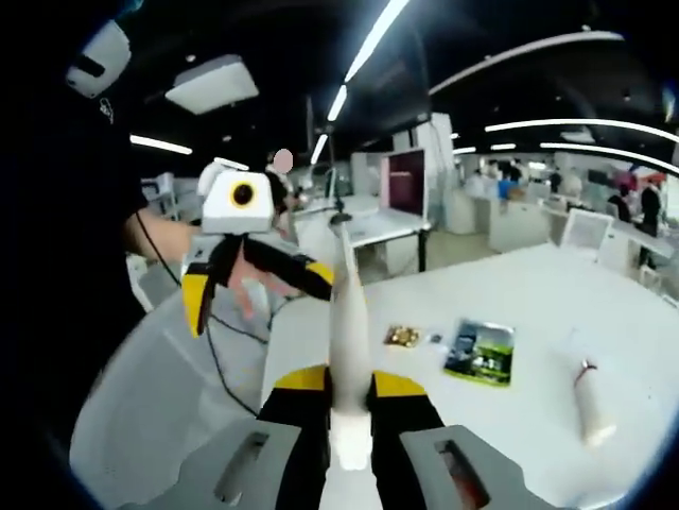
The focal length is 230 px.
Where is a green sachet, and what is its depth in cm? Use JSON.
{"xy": [480, 352], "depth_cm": 32.4}
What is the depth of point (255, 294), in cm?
61.1
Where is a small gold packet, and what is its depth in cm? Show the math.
Pixel: (400, 336)
Edges: (386, 334), (418, 338)
Size in the image = sqrt((418 - 386)**2 + (338 - 334)**2) = 32 px
True size ~ 6.2 cm
Depth = focal length * true size / size in the image = 230 * 6.2 / 32 = 44.6 cm
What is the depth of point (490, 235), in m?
2.64
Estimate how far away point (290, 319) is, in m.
0.51
